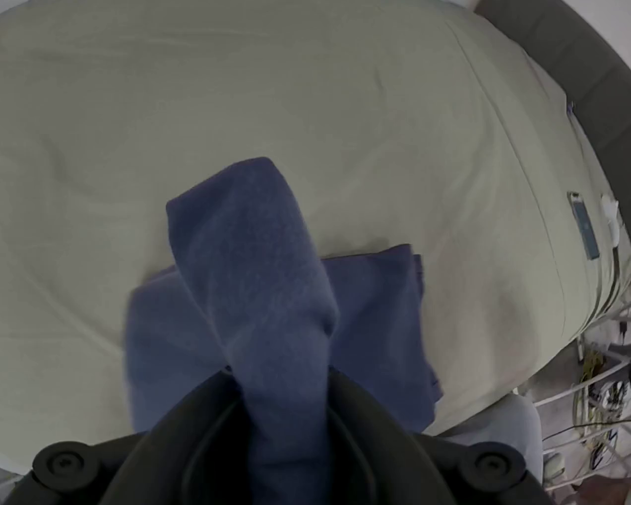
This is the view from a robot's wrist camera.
(1) Tell me the depth offset from point (x=128, y=107) to point (x=380, y=84). Round it. Tell me briefly.
Solution: It's 0.11 metres deeper.
(2) what depth is point (x=217, y=19) at
Round it. Tell me briefly.
Solution: Around 0.35 metres.
(3) Which of point (x=85, y=435) or point (x=182, y=81) is the shorter distance from the camera? Tell me briefly.
Solution: Point (x=85, y=435) is closer.
(4) Please tell me whether point (x=490, y=51) or point (x=502, y=175) is farther from the camera. Tell me briefly.
Solution: The farther one is point (x=490, y=51).
(5) Please give distance of point (x=85, y=435) from point (x=128, y=107). Round it. Tell me briefly.
Solution: approx 0.35 metres
